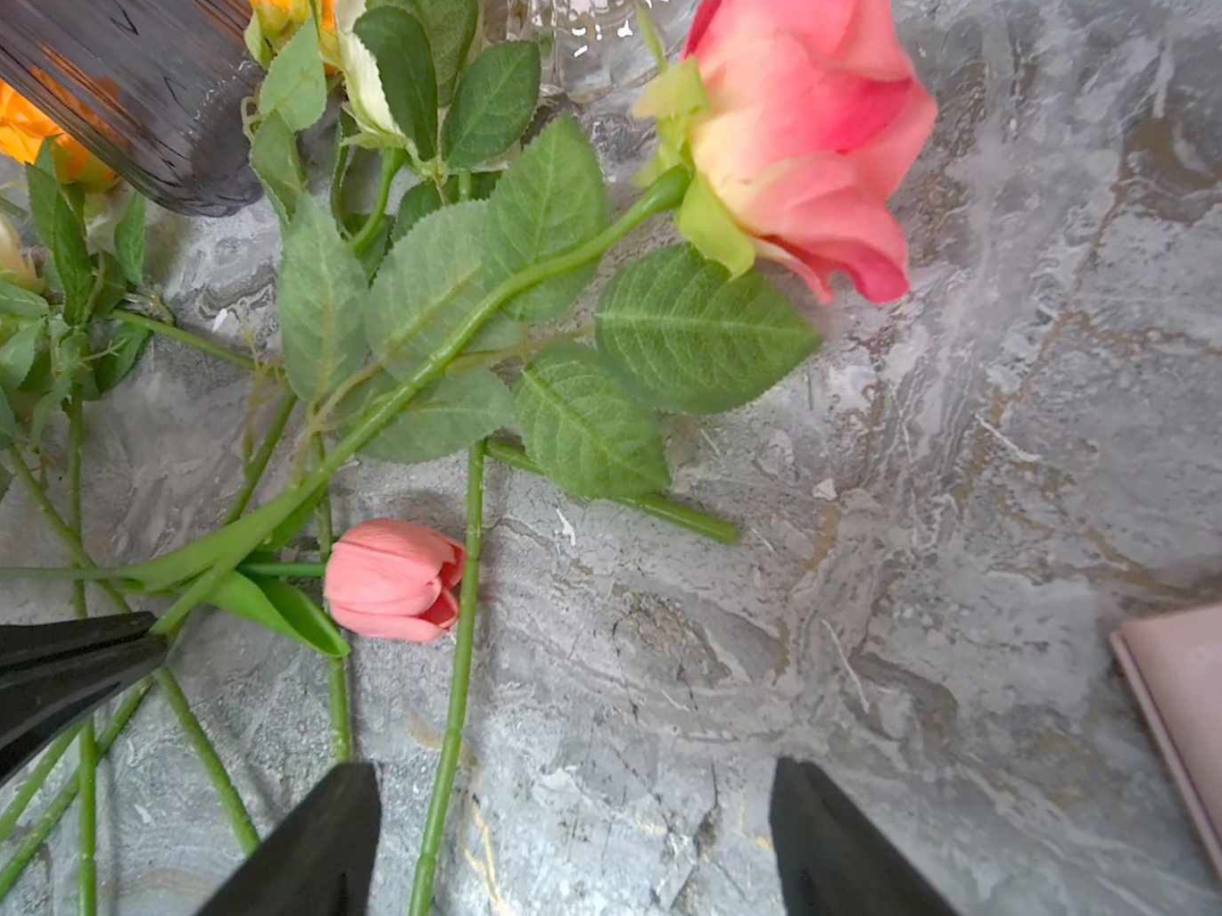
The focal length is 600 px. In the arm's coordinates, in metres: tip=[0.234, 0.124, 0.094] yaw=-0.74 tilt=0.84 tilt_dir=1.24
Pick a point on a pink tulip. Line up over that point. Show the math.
Pink tulip: at (395, 568)
Going straight down, the gripper lands at: (705, 727)
Offset right in the image: about -0.089 m
Offset up in the image: about 0.042 m
Image right, in the arm's axes = (cos(yaw), sin(yaw)) = (cos(-0.74), sin(-0.74)) = (0.738, -0.674)
Image up, in the arm's axes = (-sin(yaw), cos(yaw)) = (0.674, 0.738)
Move = offset right * image right + offset up * image up = -0.089 * (0.738, -0.674) + 0.042 * (0.674, 0.738) = (-0.037, 0.091) m
New position = tip + move = (0.234, 0.124) + (-0.037, 0.091) = (0.197, 0.215) m
Distance to move = sqrt((-0.037)^2 + 0.091^2) = 0.098 m
Lined up already (within 0.02 m)? 0.098 >= 0.02, so no
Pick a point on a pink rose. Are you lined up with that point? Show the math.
Pink rose: at (800, 127)
Going straight down, the gripper lands at: (705, 727)
Offset right in the image: about 0.042 m
Offset up in the image: about 0.123 m
Image right, in the arm's axes = (cos(yaw), sin(yaw)) = (cos(-0.74), sin(-0.74)) = (0.738, -0.674)
Image up, in the arm's axes = (-sin(yaw), cos(yaw)) = (0.674, 0.738)
Move = offset right * image right + offset up * image up = 0.042 * (0.738, -0.674) + 0.123 * (0.674, 0.738) = (0.114, 0.062) m
New position = tip + move = (0.234, 0.124) + (0.114, 0.062) = (0.348, 0.186) m
Distance to move = sqrt(0.114^2 + 0.062^2) = 0.130 m
Lined up (within 0.02 m)? 0.130 >= 0.02, so no
